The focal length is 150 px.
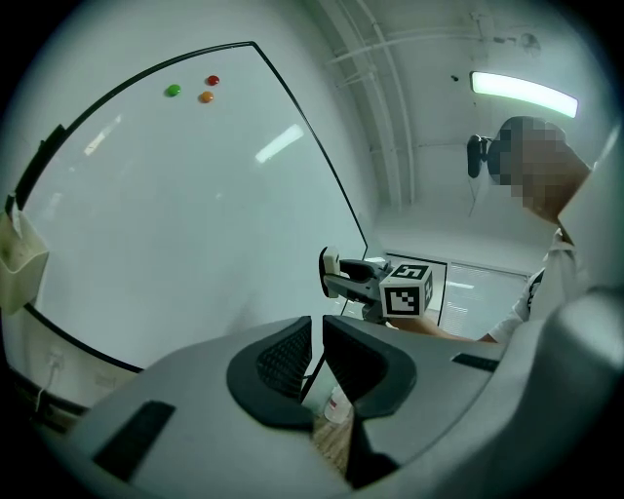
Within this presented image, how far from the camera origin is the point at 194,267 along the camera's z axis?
0.867ft

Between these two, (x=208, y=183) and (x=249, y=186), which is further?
(x=249, y=186)

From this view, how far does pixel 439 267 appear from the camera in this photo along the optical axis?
1705 millimetres

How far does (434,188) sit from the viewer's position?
1.93 m

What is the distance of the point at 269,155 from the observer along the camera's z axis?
1.206ft

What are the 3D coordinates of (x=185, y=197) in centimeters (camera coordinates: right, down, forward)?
(-26.0, -10.0, 23.5)

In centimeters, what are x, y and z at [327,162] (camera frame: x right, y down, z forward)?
(5.7, -35.2, 56.2)

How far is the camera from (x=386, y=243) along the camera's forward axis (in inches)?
90.53

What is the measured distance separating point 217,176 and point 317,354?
2.871 feet

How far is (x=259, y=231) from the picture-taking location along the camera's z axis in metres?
0.38

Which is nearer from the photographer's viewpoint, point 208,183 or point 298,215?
point 208,183

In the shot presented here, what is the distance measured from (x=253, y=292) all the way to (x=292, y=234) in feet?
0.71

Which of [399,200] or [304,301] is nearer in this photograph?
[304,301]

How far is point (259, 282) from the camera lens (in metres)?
0.40

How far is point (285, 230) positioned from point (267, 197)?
4.46 inches

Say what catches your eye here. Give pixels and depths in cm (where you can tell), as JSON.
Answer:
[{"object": "board", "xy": [175, 214]}, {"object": "eraser", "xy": [330, 265], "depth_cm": 29.1}]

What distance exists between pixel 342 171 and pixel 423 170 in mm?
1552

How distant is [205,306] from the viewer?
283mm
